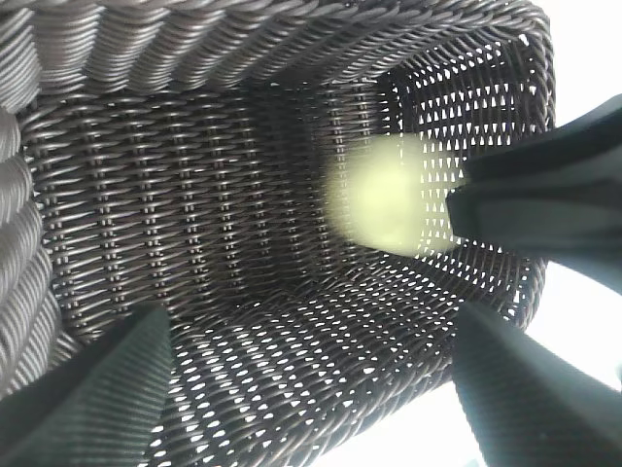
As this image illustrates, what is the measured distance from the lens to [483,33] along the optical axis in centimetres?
26.6

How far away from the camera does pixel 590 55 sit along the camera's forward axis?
45.1cm

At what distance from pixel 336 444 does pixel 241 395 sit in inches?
1.99

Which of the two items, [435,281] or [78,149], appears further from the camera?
[435,281]

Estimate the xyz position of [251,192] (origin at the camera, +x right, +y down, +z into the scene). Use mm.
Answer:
(-40, -17, 304)

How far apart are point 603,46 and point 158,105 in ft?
1.33

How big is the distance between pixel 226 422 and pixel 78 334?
0.291 ft

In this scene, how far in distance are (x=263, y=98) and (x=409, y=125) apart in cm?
10.7

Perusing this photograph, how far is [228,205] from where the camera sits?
296 millimetres

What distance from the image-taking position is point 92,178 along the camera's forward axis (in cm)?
24.8

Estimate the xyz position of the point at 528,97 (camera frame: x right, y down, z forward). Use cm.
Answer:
(11.4, -6.6, 27.2)

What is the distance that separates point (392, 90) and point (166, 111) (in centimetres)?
16.0

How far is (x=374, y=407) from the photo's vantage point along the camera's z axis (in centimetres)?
23.6

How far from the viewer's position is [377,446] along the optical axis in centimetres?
38.9

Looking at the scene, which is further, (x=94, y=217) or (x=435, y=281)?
(x=435, y=281)

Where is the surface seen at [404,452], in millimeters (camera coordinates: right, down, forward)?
(70, 186, 404)

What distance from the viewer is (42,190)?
0.770ft

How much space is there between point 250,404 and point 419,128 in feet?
0.69

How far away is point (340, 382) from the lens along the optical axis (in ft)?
0.81

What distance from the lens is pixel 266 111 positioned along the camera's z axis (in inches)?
11.92
